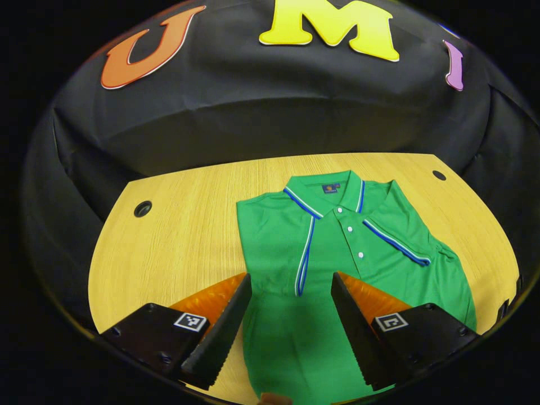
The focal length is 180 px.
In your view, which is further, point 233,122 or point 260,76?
point 233,122

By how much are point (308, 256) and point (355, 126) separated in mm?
374

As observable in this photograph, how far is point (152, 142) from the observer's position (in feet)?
1.179

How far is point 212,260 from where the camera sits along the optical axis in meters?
0.255

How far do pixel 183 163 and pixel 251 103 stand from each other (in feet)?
0.802

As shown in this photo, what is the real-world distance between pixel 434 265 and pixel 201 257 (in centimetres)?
38.1

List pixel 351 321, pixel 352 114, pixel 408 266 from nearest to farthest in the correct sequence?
1. pixel 351 321
2. pixel 408 266
3. pixel 352 114

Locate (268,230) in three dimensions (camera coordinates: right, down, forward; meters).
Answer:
(-0.003, 0.052, 0.289)

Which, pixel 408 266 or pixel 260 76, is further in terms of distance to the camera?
pixel 260 76

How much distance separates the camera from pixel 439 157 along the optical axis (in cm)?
44.3

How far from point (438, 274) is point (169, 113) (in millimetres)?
627

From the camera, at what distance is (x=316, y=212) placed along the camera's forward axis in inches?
12.02

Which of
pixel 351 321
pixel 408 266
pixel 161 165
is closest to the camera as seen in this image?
pixel 351 321

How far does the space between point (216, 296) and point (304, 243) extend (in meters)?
0.186

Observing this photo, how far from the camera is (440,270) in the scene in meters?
0.169

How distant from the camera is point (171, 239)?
28.9 cm

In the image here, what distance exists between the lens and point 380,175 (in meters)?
0.373

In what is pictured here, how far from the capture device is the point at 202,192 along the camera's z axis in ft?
1.243

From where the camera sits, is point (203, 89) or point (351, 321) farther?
point (203, 89)

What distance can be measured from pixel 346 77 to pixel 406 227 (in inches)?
14.80

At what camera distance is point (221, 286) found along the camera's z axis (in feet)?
0.388

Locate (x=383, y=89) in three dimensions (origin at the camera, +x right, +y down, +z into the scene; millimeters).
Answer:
(257, -319, 286)

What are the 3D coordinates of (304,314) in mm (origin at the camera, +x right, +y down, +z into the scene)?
(36, 156, 179)
